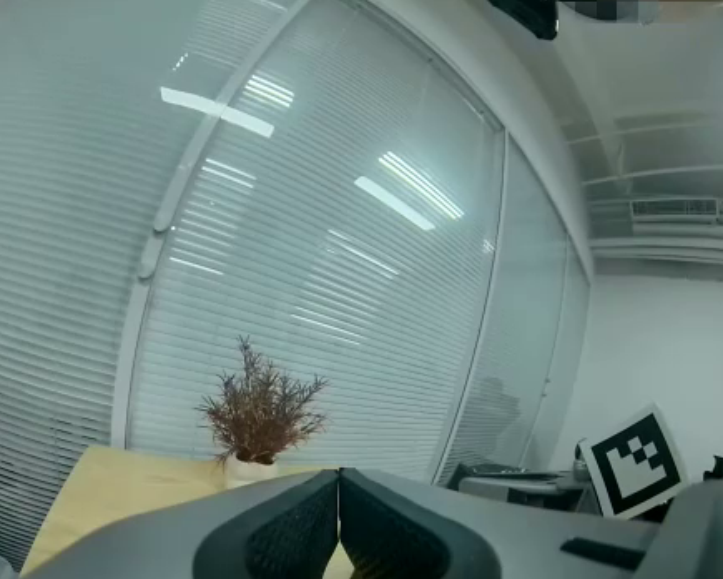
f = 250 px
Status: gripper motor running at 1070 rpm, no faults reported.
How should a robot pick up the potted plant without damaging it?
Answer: Grip it gently by its pot rather than by the delicate, thin branches.
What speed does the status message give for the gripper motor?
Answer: 1070 rpm
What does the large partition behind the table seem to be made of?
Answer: It seems to be made of glass panels set in a frame.
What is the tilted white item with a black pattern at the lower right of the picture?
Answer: It is a square fiducial marker, the kind used for visual tracking.
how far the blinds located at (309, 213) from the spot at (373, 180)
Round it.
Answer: approx 24 centimetres
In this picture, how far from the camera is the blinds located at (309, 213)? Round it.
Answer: Looks like 64 centimetres.
